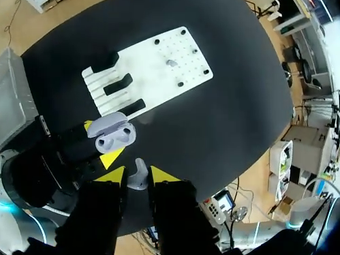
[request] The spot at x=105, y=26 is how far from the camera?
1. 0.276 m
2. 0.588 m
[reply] 1. 0.276 m
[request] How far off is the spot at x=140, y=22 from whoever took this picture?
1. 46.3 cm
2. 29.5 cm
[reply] 2. 29.5 cm
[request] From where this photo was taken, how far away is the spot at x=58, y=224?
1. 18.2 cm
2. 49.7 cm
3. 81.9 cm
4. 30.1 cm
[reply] 4. 30.1 cm
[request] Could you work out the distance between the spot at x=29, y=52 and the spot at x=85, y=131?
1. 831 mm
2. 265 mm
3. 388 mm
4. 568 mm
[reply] 3. 388 mm
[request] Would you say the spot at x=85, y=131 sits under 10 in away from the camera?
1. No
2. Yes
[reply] 2. Yes
